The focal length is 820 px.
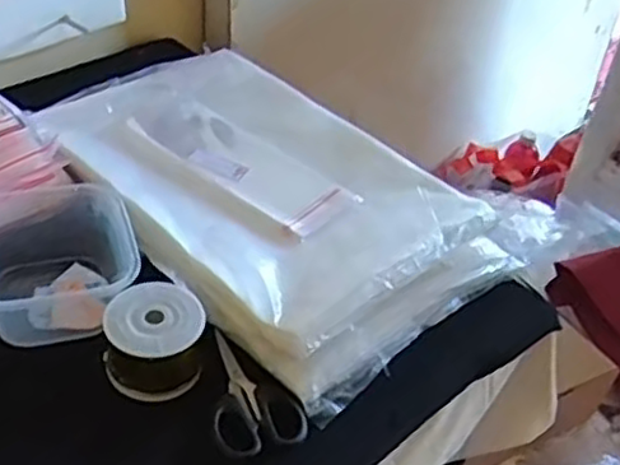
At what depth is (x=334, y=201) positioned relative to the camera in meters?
0.697

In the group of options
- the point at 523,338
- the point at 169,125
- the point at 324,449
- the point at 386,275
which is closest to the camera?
the point at 324,449

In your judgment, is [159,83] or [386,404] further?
[159,83]

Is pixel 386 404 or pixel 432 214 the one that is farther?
pixel 432 214

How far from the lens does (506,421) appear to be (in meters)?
0.767

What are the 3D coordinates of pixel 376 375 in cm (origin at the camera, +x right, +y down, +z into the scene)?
(4.7, 10.3, 59.4)

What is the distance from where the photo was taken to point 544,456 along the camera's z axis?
1.088 metres

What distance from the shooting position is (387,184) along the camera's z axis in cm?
71.9

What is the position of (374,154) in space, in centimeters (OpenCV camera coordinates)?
(5.8, -7.0, 74.7)

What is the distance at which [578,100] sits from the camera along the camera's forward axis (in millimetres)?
1871

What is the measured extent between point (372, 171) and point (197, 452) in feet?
1.014

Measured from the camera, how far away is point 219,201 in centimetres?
68.1

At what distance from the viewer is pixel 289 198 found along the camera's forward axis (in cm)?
69.0

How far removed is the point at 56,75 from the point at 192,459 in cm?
55.6

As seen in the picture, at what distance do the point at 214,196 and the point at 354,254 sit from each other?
0.434ft

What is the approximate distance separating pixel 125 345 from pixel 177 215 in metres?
0.143

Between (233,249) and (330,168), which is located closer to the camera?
(233,249)

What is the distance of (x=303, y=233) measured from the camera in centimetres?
65.6

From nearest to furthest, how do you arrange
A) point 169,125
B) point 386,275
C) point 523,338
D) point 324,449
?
point 324,449 < point 386,275 < point 523,338 < point 169,125

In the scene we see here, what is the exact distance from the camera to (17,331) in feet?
1.921

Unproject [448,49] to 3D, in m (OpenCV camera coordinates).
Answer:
(0.252, -0.334, 1.517)

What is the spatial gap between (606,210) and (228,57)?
0.941 metres

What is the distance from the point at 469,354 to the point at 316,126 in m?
0.256
